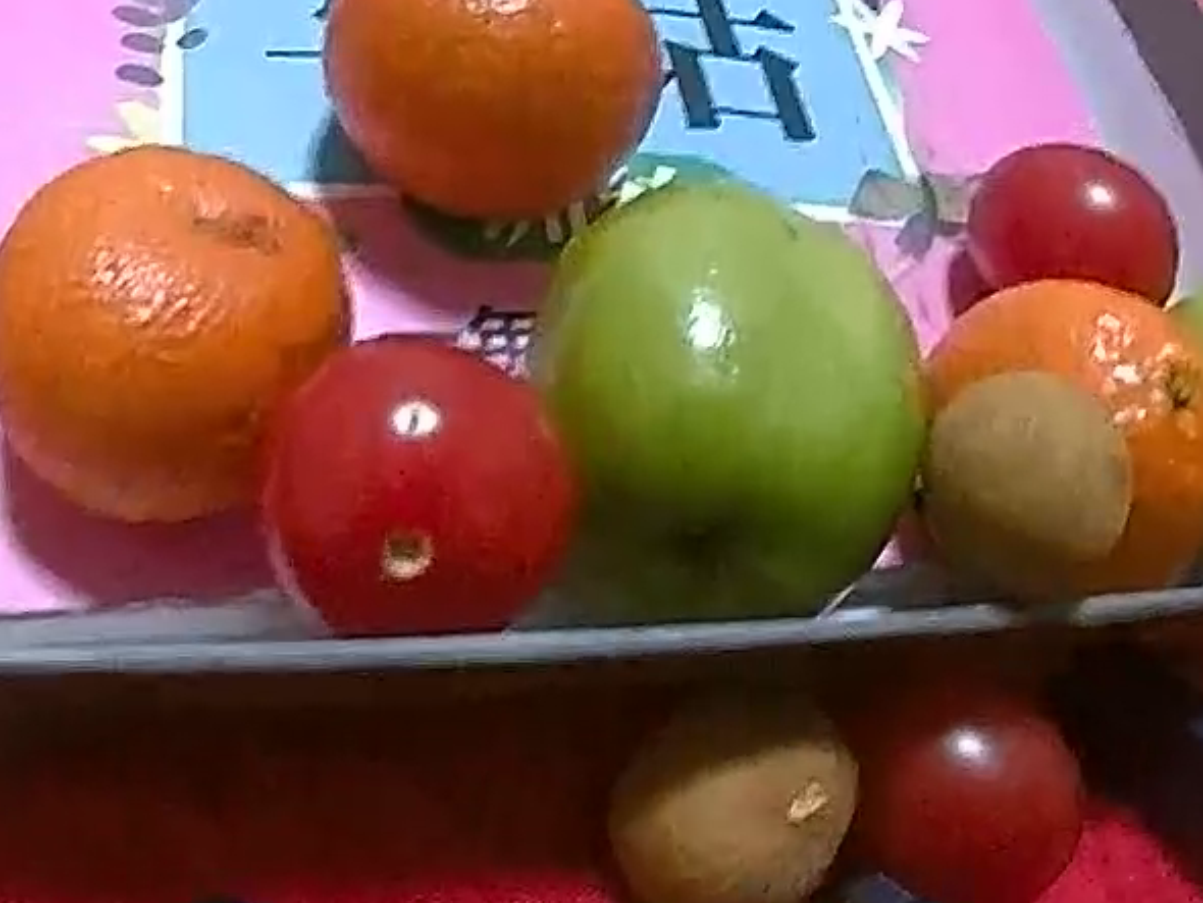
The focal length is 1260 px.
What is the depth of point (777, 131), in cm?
18.4
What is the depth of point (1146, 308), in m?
0.138
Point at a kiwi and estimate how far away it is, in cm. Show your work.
Pixel: (735, 812)
Edge pixels: (626, 766), (834, 859)
Size in pixels = sqrt((834 - 626)^2 + (859 - 766)^2) = 228 px
Real size ≈ 2.4 cm
Depth = focal length * real size / size in pixels = 1260 * 2.4 / 228 = 13.3 cm
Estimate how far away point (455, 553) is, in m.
0.104
